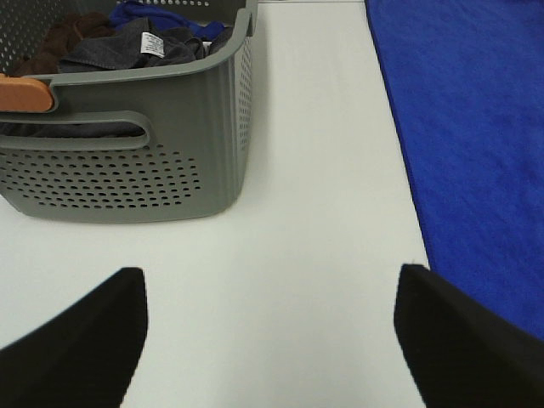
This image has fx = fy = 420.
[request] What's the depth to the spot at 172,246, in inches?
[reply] Close to 15.8 in.
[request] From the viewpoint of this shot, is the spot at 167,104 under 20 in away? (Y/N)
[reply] Y.
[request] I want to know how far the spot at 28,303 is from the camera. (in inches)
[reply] The spot at 28,303 sits about 14.4 in away.
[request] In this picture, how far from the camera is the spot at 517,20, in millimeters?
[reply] About 639 mm from the camera.
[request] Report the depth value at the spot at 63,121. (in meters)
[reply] The depth is 0.286 m.
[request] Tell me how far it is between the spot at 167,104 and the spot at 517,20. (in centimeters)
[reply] Close to 60.0 cm.
